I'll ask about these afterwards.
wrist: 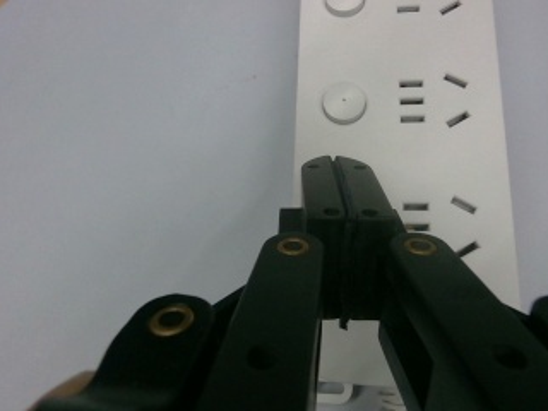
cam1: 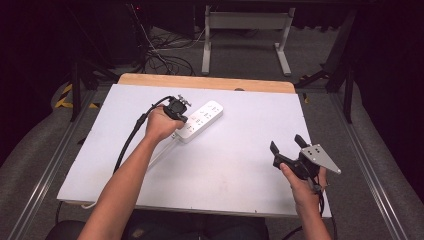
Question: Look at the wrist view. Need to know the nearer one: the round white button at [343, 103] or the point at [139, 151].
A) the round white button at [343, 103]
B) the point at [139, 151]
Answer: A) the round white button at [343, 103]

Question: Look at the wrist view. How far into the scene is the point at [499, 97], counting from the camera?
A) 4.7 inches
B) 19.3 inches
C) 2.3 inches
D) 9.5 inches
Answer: A) 4.7 inches

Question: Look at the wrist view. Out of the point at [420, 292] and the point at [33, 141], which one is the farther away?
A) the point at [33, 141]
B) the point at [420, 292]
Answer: A) the point at [33, 141]

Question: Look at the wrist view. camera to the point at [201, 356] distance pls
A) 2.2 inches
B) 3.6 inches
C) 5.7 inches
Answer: A) 2.2 inches

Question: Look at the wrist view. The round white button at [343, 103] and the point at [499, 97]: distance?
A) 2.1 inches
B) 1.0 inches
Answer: A) 2.1 inches

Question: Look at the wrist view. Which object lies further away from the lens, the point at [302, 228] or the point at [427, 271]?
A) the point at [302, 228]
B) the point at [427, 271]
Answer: A) the point at [302, 228]

